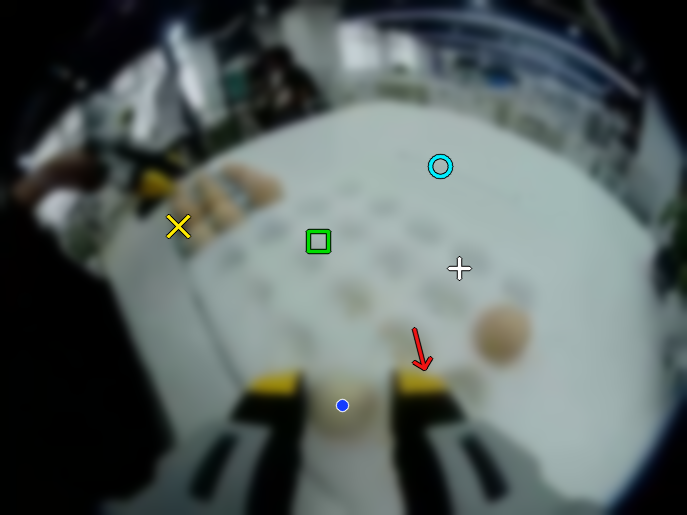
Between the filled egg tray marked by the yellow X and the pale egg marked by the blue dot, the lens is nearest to the pale egg.
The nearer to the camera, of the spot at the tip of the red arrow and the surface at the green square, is the spot at the tip of the red arrow.
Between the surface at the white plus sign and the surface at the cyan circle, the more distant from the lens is the surface at the cyan circle.
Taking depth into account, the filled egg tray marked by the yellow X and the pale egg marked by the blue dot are 28.0 cm apart.
